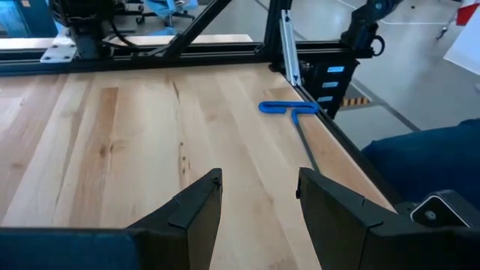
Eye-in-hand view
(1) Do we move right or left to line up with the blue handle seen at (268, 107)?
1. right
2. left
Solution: 1
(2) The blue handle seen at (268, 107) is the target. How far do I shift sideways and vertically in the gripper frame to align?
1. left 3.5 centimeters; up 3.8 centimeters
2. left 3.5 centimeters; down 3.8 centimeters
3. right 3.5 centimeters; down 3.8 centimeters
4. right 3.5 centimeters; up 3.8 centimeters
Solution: 3
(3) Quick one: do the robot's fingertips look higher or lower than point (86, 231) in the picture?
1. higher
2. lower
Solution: 1
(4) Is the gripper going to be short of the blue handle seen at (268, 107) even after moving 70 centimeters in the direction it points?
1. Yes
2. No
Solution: 2
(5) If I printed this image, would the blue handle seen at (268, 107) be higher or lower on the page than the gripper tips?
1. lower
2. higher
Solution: 2
